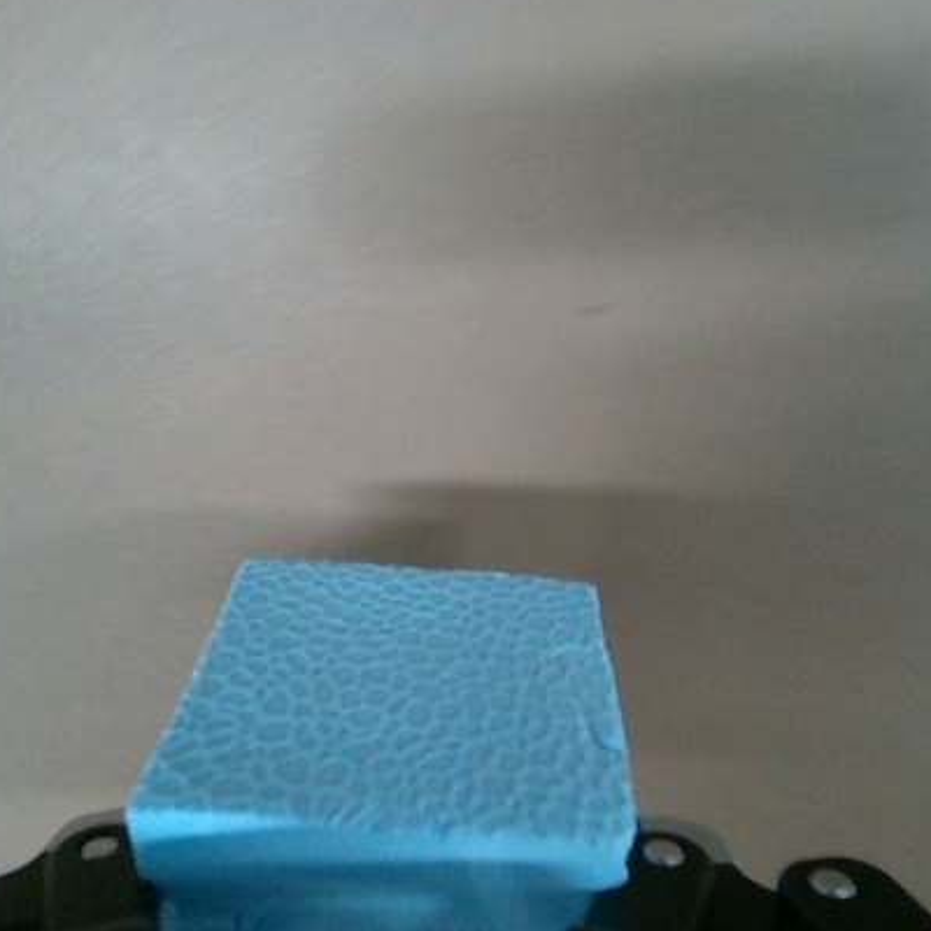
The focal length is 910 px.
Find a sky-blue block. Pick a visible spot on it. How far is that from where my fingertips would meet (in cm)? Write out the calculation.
Where the fingertips would meet: at (404, 802), depth ≈ 16.4 cm
Sky-blue block: at (410, 720), depth ≈ 11.5 cm
Ahead = object depth − fingertip depth = 11.5 − 16.4 = -4.9 cm
Right of the fingertips ≈ 0.4 cm
Down from the fingertips ≈ -2.9 cm
Distance = √(ahead² + right² + down²) = √((-4.9)² + 0.4² + (-2.9)²) = 5.7 cm
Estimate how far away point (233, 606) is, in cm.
13.4
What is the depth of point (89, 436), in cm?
19.3
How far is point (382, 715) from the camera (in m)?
0.116
